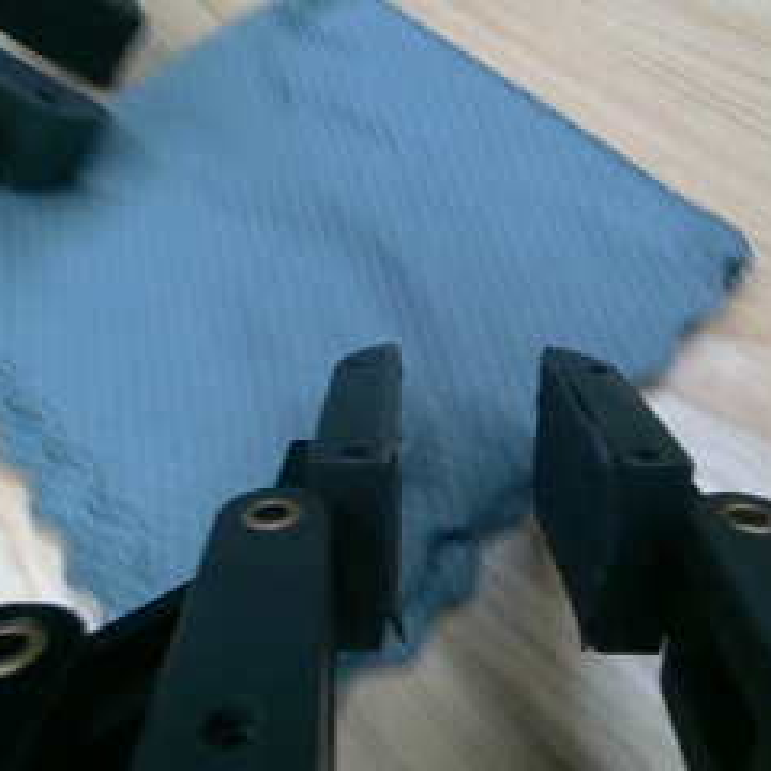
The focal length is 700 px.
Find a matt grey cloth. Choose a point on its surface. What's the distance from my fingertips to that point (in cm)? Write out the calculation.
Where the fingertips would meet: pixel (468, 426), depth ≈ 11.2 cm
Matt grey cloth: pixel (335, 200), depth ≈ 14.3 cm
Ahead = object depth - fingertip depth = 14.3 - 11.2 = 3.1 cm
Right of the fingertips ≈ -2.5 cm
Down from the fingertips ≈ -4.4 cm
Distance = sqrt(ahead^2 + right^2 + down^2) = sqrt(3.1^2 + (-2.5)^2 + (-4.4)^2) = 5.9 cm
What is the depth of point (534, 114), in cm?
15.0
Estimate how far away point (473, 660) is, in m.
0.099
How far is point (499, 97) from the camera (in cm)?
15.2
